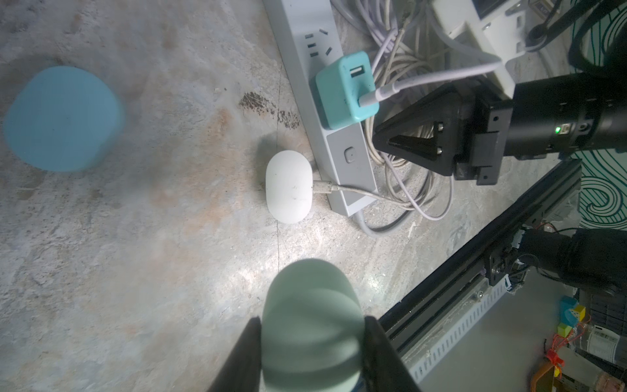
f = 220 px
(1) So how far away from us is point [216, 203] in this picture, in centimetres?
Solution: It's about 19.2 cm away.
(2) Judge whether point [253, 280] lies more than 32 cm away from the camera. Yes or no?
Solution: no
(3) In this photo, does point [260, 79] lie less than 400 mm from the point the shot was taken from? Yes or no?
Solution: yes
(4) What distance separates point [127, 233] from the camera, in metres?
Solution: The depth is 0.168 m.
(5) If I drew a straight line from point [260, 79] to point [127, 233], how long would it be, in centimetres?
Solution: The distance is about 15.8 cm.
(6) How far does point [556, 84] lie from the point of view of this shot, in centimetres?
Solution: I'd say 17.0 cm.
